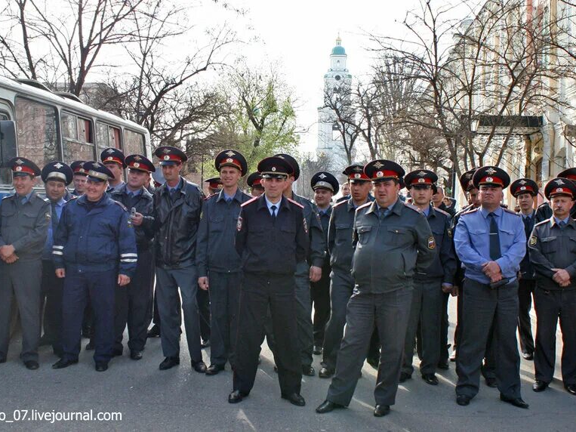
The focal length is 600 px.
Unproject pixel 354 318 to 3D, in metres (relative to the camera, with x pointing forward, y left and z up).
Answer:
(5.04, -0.55, -0.85)

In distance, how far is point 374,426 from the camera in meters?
4.70

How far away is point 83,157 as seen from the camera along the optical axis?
9.45m

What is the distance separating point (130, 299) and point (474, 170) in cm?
500

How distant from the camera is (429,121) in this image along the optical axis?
17117 millimetres

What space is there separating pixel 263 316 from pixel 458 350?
186 cm

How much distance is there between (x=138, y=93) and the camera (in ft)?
73.2

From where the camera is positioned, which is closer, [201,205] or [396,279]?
[396,279]

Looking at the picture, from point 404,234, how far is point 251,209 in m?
1.33

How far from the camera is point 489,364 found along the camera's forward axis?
20.0ft

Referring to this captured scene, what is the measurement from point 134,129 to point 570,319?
373 inches

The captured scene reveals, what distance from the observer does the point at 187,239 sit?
6256 millimetres

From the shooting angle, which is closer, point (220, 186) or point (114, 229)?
point (114, 229)

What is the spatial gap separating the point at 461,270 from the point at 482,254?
86 centimetres

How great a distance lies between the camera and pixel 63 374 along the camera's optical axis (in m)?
5.87

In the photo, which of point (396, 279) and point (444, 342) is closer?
point (396, 279)

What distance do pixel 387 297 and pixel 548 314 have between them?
191 cm

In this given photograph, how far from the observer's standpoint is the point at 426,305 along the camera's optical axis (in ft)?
20.1

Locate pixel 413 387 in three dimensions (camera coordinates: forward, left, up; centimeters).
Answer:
(578, -120, -164)

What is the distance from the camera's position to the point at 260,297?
518 centimetres

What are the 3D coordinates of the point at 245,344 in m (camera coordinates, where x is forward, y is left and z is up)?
(5.20, 0.36, -1.11)

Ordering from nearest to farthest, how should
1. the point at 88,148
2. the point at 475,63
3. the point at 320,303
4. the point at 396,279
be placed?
the point at 396,279
the point at 320,303
the point at 88,148
the point at 475,63

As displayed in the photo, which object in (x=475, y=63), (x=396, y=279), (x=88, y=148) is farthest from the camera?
(x=475, y=63)
